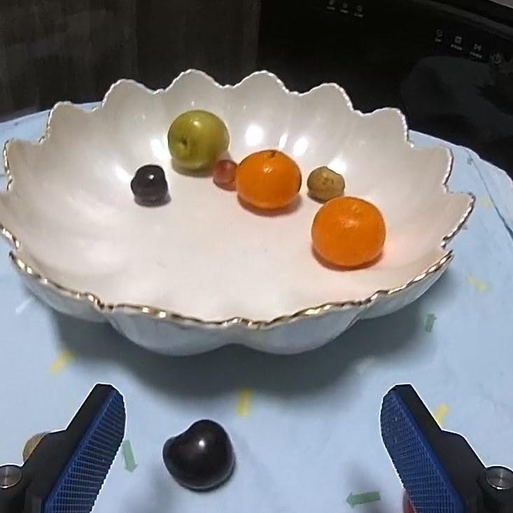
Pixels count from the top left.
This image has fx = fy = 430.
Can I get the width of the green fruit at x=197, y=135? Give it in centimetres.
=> 4.7
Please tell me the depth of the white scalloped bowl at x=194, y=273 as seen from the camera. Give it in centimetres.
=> 24.8
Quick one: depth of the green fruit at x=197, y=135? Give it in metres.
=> 0.306
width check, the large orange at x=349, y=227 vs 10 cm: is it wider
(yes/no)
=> No
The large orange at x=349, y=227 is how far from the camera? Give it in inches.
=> 9.4
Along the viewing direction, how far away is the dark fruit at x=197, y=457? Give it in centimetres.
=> 15.2
